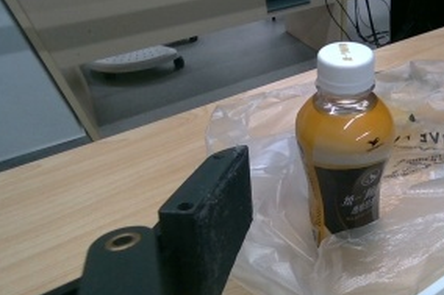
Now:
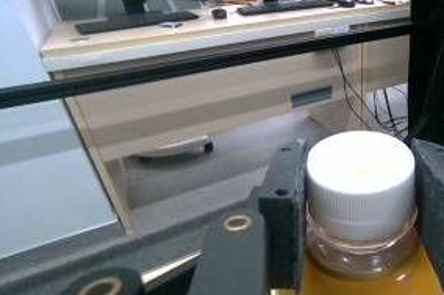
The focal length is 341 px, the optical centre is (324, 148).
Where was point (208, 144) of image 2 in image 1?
[178, 59]
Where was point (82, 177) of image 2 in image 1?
[37, 85]
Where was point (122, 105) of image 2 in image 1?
[72, 1]
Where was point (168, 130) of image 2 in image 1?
[130, 34]
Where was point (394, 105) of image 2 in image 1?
[376, 18]
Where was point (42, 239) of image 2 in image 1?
[3, 154]
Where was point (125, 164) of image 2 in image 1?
[88, 81]
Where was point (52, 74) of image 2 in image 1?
out of view
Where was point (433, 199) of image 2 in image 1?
on the gripper
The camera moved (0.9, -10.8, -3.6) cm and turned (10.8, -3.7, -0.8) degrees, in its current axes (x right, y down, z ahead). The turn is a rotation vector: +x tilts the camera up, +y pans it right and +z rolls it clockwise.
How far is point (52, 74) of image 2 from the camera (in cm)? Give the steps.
Match in image 1: out of view, so can't triangulate
Estimated depth ~ 106.5 cm
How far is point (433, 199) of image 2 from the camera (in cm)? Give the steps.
Match in image 1: it moves with the camera, so can't triangulate
Estimated depth ~ 8.0 cm
